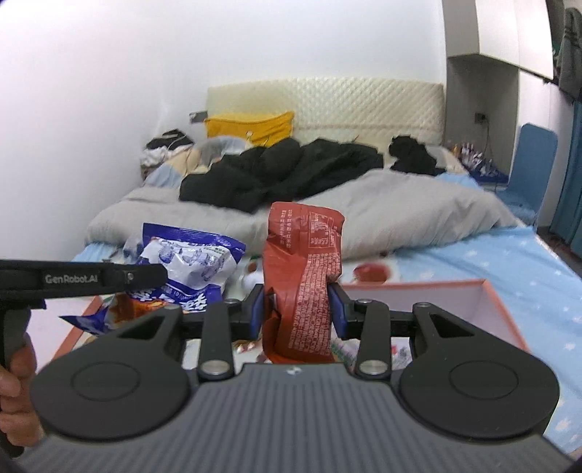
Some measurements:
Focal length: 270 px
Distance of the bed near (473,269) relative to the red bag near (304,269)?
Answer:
66.7 centimetres
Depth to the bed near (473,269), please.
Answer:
60.9 centimetres
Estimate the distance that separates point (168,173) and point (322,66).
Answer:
131.4 centimetres
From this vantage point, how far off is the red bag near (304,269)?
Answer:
15.0 centimetres
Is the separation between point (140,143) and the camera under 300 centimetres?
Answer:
Yep
